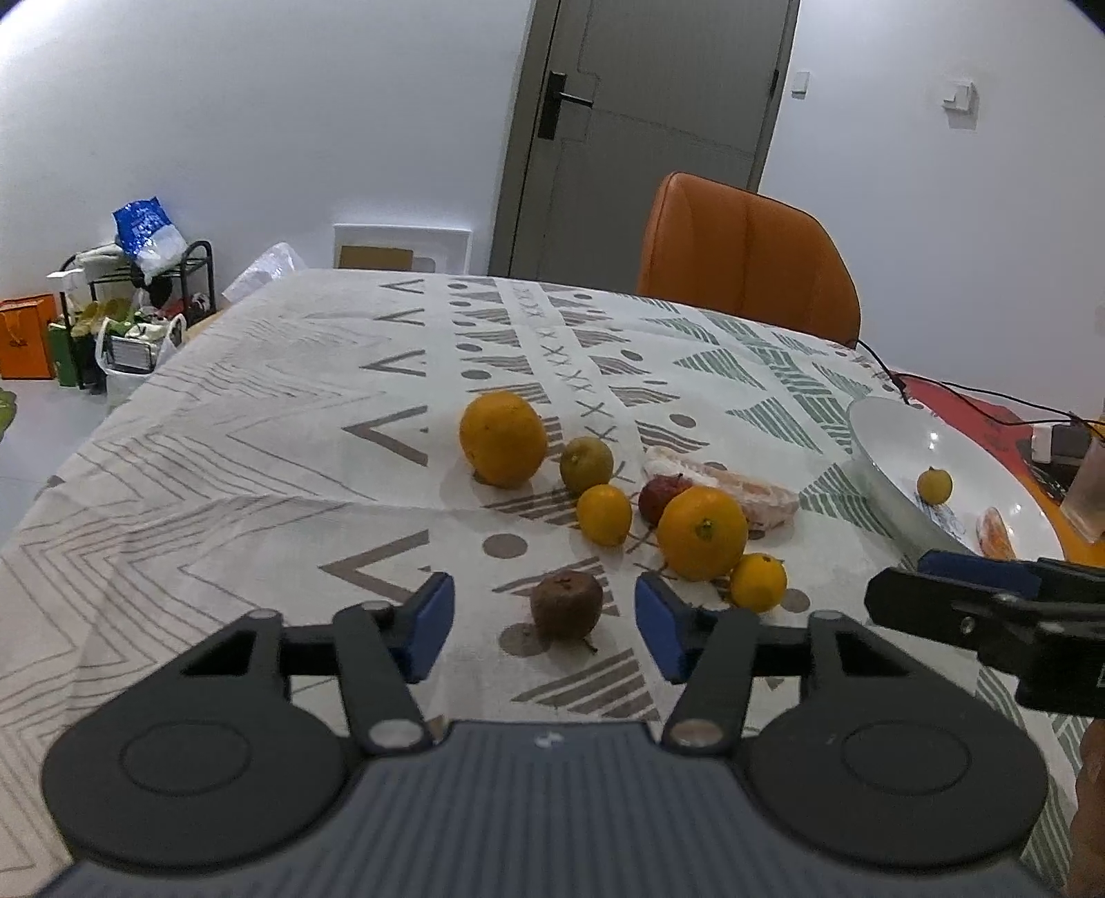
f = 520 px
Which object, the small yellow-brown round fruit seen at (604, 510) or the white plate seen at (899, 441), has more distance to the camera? The white plate
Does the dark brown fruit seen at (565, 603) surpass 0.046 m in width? No
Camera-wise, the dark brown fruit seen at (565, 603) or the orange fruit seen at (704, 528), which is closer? The dark brown fruit
